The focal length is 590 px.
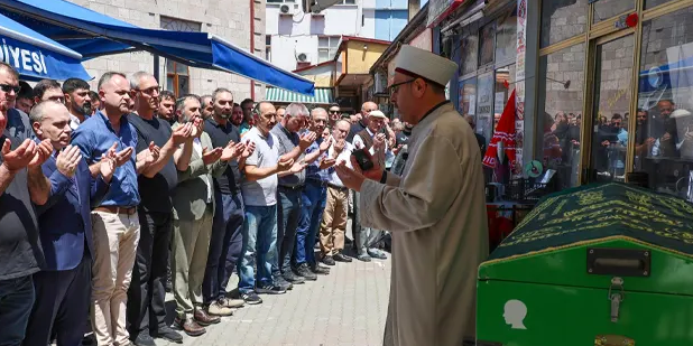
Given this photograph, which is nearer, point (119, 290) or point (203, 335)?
point (119, 290)

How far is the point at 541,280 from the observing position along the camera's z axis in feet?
6.83

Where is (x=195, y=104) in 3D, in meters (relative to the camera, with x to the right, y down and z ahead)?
(-1.31, -0.60, 5.11)

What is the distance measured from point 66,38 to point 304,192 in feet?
12.6

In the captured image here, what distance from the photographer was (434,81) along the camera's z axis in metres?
2.93

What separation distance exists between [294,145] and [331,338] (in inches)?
98.3

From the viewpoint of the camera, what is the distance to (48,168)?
3485mm

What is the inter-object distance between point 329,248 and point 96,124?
4647 millimetres

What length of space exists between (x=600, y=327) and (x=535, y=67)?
5397 mm

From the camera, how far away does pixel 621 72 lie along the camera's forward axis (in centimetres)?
493

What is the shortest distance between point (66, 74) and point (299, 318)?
3.07m

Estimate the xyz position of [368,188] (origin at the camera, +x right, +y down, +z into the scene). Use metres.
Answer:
(0.11, 0.08, 2.83)

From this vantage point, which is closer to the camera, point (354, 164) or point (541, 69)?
point (354, 164)

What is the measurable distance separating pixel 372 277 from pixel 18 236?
5.10m

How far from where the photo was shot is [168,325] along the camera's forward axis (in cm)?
541

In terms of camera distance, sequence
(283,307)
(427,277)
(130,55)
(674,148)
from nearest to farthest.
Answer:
1. (427,277)
2. (674,148)
3. (283,307)
4. (130,55)

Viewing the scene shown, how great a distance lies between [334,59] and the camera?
105 ft

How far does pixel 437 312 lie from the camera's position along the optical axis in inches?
108

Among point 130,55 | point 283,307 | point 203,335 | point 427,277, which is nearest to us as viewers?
point 427,277

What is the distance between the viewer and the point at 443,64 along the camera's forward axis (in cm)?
295

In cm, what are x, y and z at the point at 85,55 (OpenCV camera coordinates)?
(-369, -167, 830)

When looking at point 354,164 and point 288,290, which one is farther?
point 288,290

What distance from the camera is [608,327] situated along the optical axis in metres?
2.01
